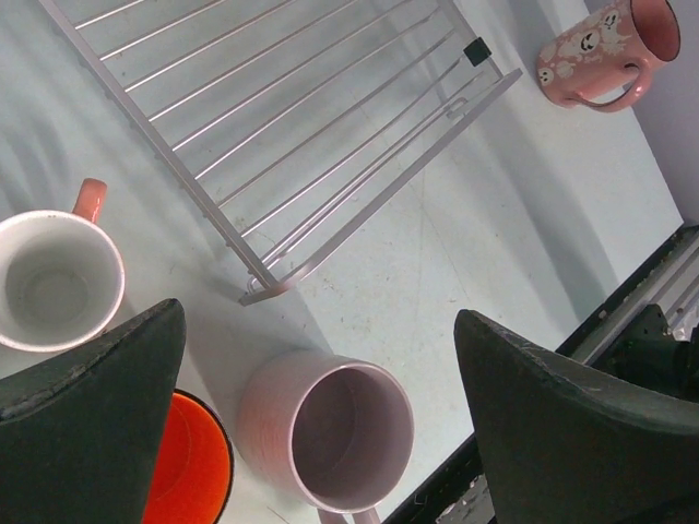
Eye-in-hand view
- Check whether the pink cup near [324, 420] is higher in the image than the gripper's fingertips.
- No.
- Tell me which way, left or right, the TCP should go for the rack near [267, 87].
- Left.
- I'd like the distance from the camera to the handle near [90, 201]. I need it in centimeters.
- About 25.6cm.
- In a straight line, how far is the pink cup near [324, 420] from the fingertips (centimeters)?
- About 23.8cm.
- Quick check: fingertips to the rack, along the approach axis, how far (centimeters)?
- About 28.4cm.
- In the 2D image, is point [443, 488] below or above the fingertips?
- Below.
